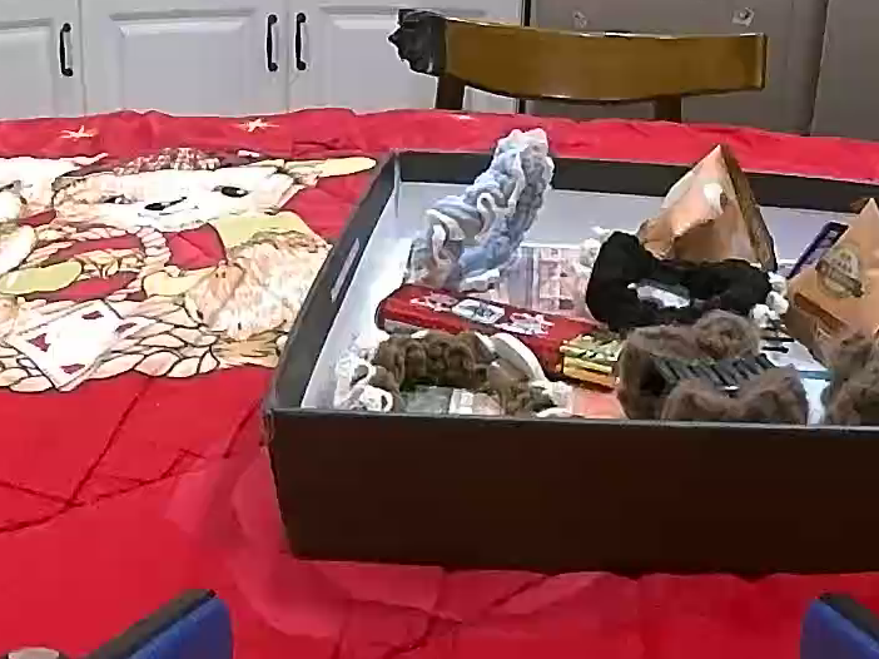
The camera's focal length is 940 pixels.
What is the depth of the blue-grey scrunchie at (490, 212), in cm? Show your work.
Physical size ~ 6.2 cm
Edges: (442, 288), (526, 130)
Size in pixels = sqrt((526 - 442)**2 + (288 - 130)**2) = 179 px
Depth = focal length * physical size / size in pixels = 940 * 6.2 / 179 = 32.6 cm
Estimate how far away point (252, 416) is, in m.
0.273
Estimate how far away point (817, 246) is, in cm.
39.1
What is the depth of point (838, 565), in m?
0.220
